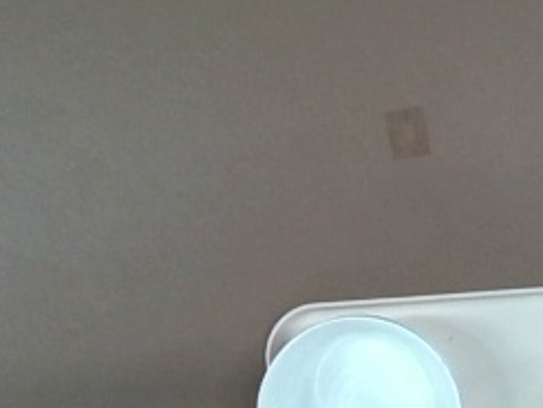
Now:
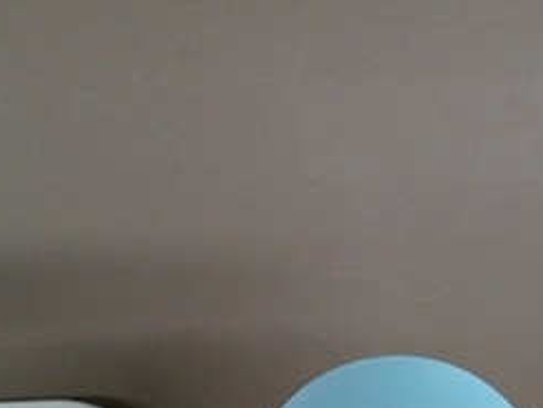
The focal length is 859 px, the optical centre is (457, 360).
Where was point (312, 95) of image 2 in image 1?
out of view
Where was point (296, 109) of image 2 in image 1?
out of view
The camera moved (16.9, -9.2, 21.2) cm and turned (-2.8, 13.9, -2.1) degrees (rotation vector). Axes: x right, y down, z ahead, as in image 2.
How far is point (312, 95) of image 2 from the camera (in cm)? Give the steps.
Match in image 1: out of view, so can't triangulate
Estimated depth ≈ 33.8 cm
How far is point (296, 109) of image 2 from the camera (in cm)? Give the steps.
Match in image 1: out of view, so can't triangulate
Estimated depth ≈ 33.7 cm
